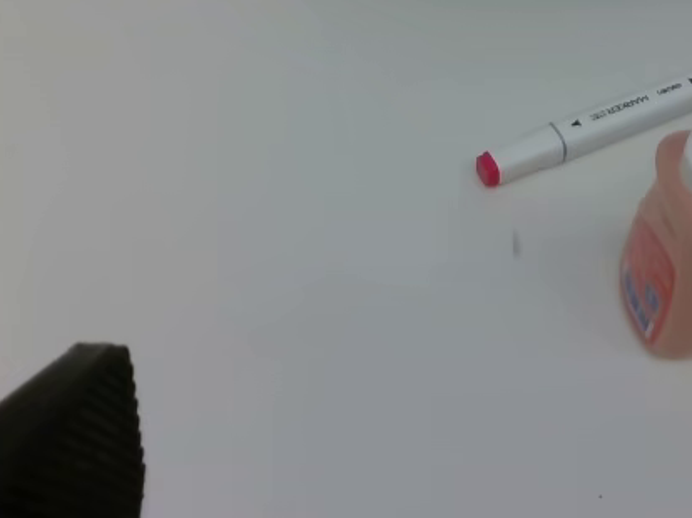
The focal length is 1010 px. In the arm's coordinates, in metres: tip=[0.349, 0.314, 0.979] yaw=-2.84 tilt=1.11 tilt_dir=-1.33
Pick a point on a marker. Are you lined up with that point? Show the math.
Marker: pixel (627, 116)
Spot straight below the gripper: below the picture
Offset right in the picture ~ 0.103 m
Offset up in the picture ~ 0.231 m
Picture right, in the arm's axes = (cos(yaw), sin(yaw)) = (cos(-2.84), sin(-2.84)) = (-0.955, -0.297)
Picture up, in the arm's axes = (-sin(yaw), cos(yaw)) = (0.297, -0.955)
Move = offset right * picture right + offset up * picture up = 0.103 * (-0.955, -0.297) + 0.231 * (0.297, -0.955) = (-0.030, -0.251) m
Goal = tip + move = (0.349, 0.314) + (-0.030, -0.251) = (0.319, 0.063) m
Length of the move = sqrt((-0.030)**2 + (-0.251)**2) = 0.253 m
Lined up (within 0.02 m)? 0.253 >= 0.02, so no
